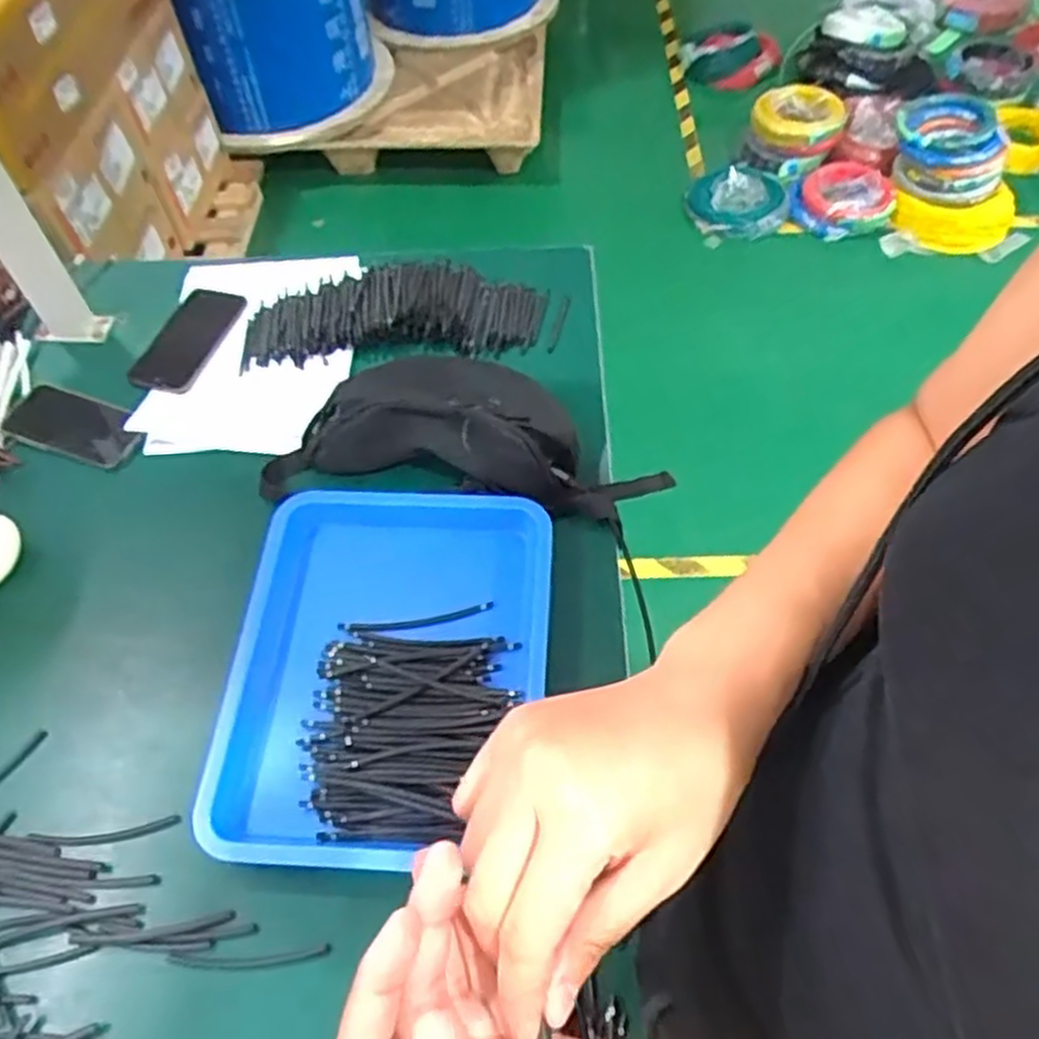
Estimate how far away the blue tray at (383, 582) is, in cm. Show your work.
Edge pixels: (371, 493), (371, 871)
Real size ≈ 32.9 cm
Size in pixels = 871 − 493 = 378 px
Focal length ≈ 790 px
Distance = focal length × real size / size in pixels = 790 × 32.9 / 378 = 68.8 cm
